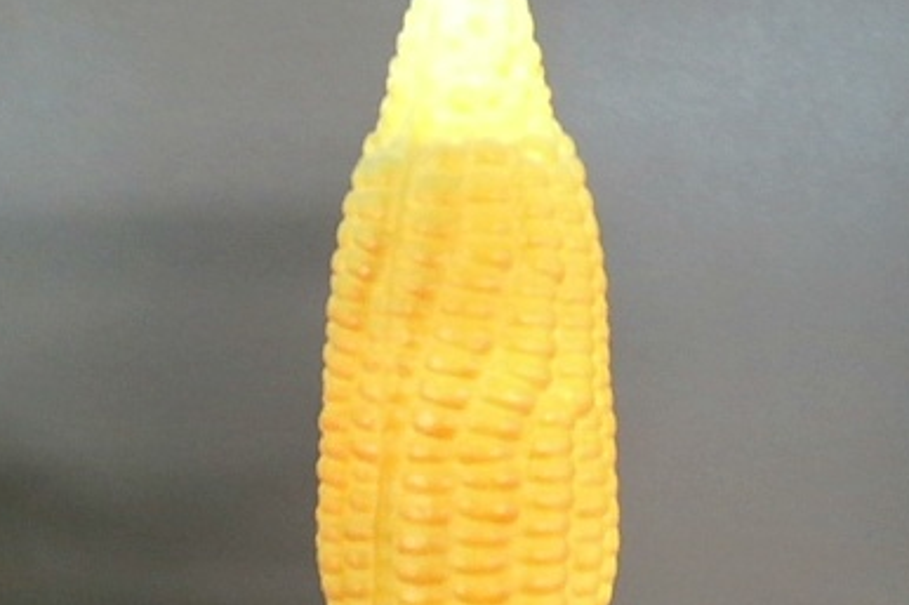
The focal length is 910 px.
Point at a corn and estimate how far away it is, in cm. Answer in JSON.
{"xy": [467, 448], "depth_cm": 12.0}
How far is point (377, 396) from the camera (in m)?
0.123
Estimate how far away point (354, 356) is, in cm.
12.7
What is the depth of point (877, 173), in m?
0.394
